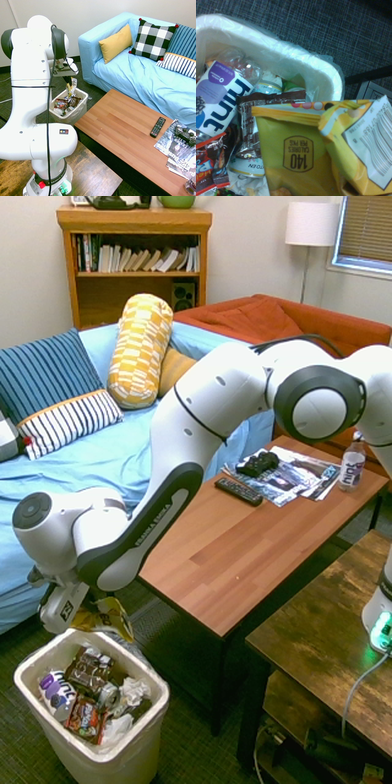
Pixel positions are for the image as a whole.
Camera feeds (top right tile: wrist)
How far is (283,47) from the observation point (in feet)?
1.11

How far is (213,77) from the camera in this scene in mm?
351

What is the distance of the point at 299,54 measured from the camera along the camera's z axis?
344 mm

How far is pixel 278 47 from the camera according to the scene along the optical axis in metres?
0.34
